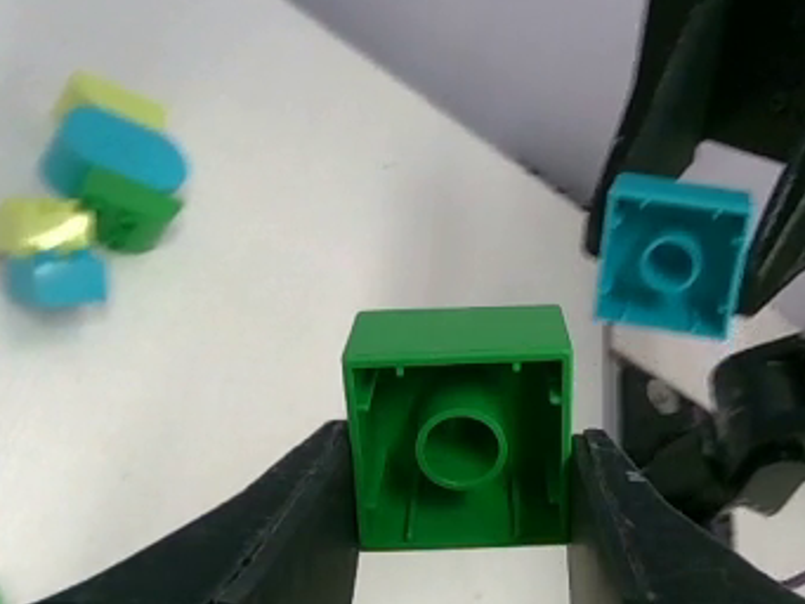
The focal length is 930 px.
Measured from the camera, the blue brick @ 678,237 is 8.0 inches away.
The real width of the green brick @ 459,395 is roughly 1.2 inches.
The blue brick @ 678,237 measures 1.2 inches across.
